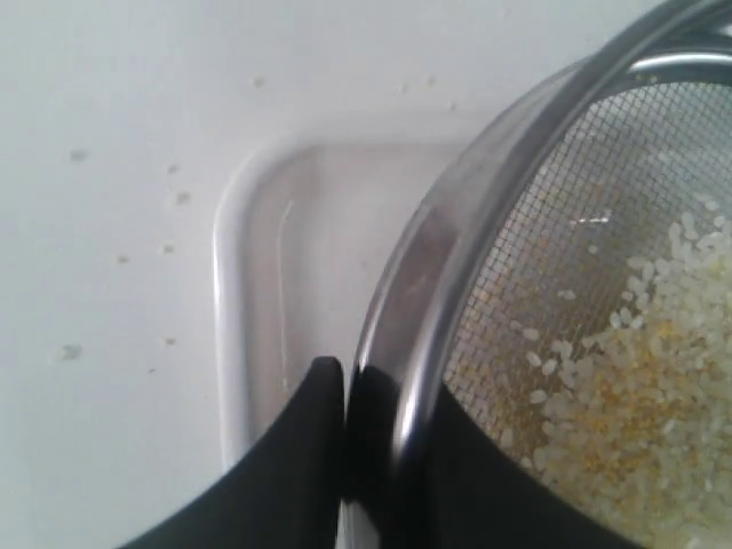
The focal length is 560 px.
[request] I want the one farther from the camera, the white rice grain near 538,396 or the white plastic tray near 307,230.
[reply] The white plastic tray is the more distant one.
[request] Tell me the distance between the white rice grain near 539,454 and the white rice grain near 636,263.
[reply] 5.4 centimetres or so.
